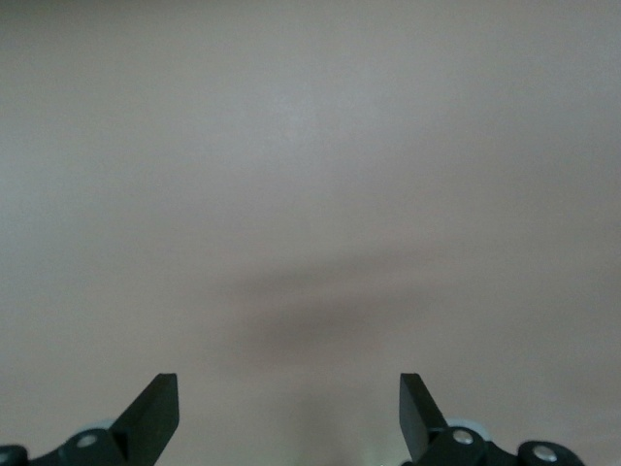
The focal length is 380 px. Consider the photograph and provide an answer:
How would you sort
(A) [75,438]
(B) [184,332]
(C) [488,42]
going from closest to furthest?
(A) [75,438] → (C) [488,42] → (B) [184,332]

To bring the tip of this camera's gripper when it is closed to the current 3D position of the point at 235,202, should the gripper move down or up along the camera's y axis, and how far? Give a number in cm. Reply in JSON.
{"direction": "up", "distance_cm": 11.8}

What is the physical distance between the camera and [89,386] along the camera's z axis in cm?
65.6

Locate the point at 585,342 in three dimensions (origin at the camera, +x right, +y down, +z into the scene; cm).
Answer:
(45.8, 17.7, 62.7)

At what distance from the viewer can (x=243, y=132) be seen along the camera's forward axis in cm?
58.7

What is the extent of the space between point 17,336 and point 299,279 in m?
0.498

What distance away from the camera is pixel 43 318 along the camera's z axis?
0.639 m

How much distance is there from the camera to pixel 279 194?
23.61 inches

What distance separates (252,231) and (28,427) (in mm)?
543

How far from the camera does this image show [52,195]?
23.87 inches

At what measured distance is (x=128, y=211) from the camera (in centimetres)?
60.8

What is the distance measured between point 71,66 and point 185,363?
510mm

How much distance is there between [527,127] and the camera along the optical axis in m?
0.577

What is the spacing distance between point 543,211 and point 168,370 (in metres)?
0.678

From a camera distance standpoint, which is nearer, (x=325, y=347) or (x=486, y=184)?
(x=486, y=184)

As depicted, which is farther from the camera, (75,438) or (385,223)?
(385,223)

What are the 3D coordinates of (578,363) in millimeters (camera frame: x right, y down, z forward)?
(451, 215, 633)

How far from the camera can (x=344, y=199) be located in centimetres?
59.9

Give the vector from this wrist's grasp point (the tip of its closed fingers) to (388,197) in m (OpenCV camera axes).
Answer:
(0.129, -0.125, 0.433)

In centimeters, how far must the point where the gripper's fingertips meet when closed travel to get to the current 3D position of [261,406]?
54.9

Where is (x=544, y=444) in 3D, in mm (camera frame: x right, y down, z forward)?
(63, 57, 102)

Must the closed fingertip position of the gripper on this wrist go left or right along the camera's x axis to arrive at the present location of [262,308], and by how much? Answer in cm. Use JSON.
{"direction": "left", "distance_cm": 7.5}

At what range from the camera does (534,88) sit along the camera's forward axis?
56.9 cm

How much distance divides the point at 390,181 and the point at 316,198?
120 mm

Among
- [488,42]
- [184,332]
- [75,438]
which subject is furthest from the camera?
[184,332]

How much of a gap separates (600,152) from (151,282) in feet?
2.449

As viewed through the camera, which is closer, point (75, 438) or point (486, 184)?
point (75, 438)
